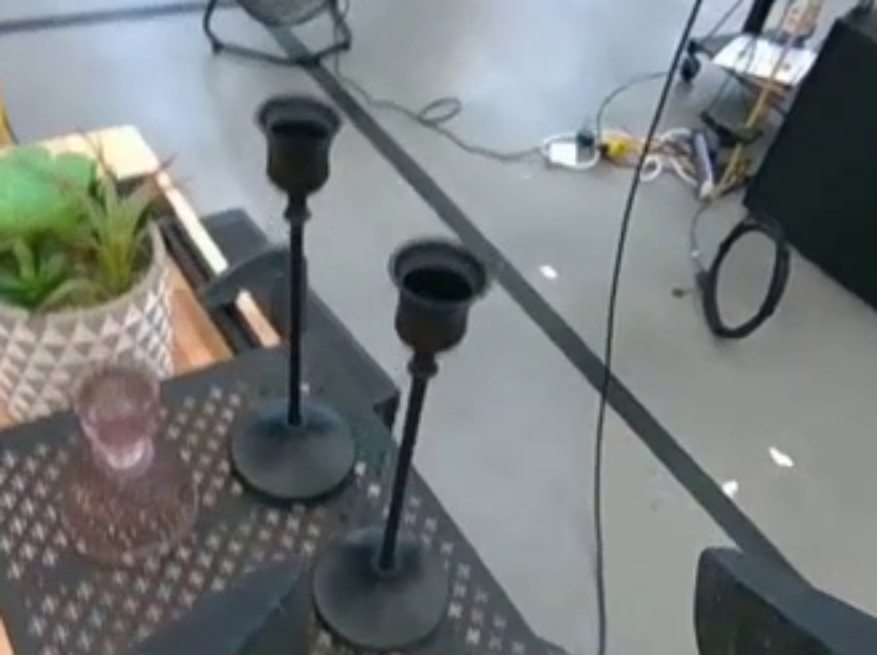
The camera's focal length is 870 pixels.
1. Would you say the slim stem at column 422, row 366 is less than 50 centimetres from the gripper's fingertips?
yes
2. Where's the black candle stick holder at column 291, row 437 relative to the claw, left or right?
left
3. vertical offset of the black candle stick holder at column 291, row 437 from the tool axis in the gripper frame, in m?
0.107 metres down
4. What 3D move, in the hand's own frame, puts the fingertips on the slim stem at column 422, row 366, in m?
0.014 metres left / 0.026 metres down / 0.193 metres forward
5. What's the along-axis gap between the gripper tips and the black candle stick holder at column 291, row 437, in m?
0.339 metres
